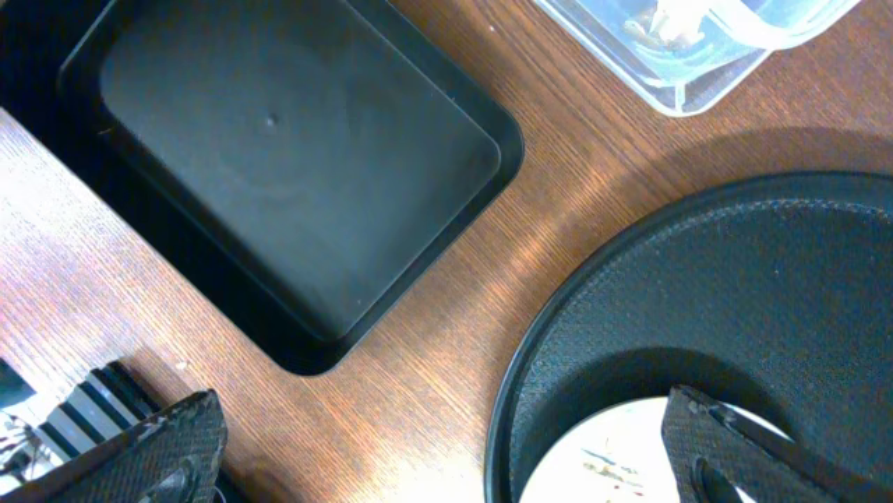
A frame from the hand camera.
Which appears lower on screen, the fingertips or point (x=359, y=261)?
The fingertips.
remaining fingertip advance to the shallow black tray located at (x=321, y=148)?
20.9 cm.
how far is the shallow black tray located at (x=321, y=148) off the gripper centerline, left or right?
Left: 7.8 cm.
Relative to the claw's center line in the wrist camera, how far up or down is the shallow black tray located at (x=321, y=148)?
Up: 0.6 cm.
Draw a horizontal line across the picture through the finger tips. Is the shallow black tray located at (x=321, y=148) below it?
No.
